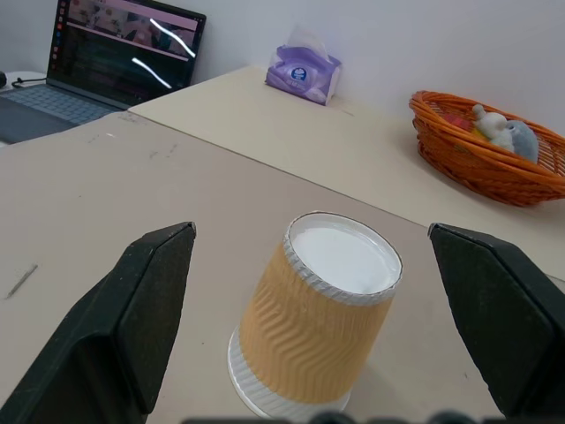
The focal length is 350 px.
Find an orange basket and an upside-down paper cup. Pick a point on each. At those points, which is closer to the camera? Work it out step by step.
Orange basket: at (491, 158), depth: about 42.6 cm
Upside-down paper cup: at (318, 330), depth: about 15.1 cm
Compare the depths: 15.1 < 42.6
Answer: upside-down paper cup
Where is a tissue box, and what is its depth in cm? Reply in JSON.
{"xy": [305, 71], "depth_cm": 62.5}
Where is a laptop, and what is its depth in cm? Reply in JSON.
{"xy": [106, 53], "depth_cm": 75.7}
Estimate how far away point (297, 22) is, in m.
0.671
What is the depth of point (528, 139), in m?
0.477
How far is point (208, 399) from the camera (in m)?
0.160
